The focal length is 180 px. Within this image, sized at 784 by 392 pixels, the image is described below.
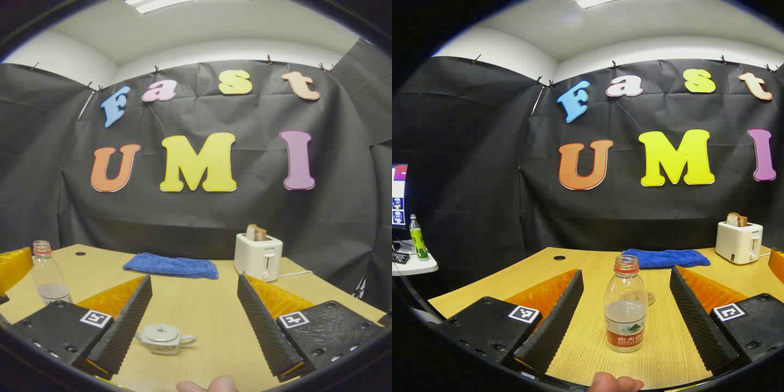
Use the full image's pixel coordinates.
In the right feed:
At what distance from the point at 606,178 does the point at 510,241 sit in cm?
62.8

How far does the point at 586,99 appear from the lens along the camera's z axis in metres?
0.941

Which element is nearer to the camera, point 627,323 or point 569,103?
point 627,323

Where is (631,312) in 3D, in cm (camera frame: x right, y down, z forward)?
(3.8, 14.5, 14.6)

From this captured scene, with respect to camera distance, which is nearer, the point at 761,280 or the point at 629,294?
the point at 629,294

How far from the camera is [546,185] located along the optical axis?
2.955 ft

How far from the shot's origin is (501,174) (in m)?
0.864

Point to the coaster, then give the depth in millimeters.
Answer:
(651, 298), 331 millimeters

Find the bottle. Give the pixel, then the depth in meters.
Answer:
(625,310), 0.148 meters

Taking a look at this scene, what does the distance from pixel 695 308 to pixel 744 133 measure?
97.4 centimetres

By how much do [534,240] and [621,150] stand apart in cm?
70.5

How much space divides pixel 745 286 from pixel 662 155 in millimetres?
667

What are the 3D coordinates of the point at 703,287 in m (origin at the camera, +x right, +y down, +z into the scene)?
(0.077, 0.075, 0.087)

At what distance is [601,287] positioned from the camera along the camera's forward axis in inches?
16.65

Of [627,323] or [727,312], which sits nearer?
[727,312]

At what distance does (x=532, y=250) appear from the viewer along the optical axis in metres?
0.919

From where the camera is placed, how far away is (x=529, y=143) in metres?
0.995

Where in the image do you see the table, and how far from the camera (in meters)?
(537,267), 0.570 meters

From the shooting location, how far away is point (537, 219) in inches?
36.46

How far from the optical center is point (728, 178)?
0.598 meters
